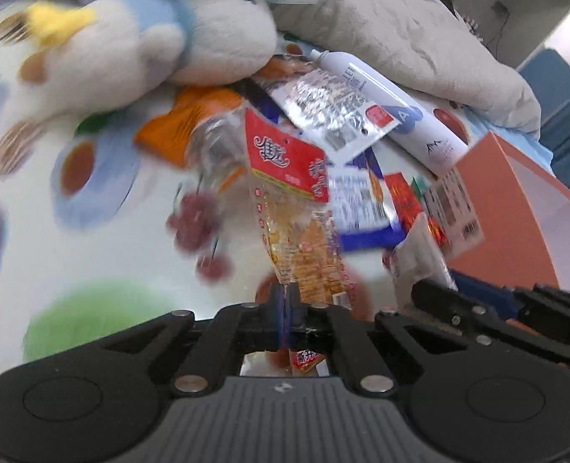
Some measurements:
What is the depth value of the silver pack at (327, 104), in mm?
Estimated at 294mm.
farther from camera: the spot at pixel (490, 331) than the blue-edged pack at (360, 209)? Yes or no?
No
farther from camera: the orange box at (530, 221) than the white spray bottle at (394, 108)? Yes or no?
No
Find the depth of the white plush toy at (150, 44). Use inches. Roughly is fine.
7in, roughly.
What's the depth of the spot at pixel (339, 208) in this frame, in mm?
Roughly 266mm from the viewpoint.
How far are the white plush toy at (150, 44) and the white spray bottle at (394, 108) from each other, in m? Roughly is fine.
approx 0.27m
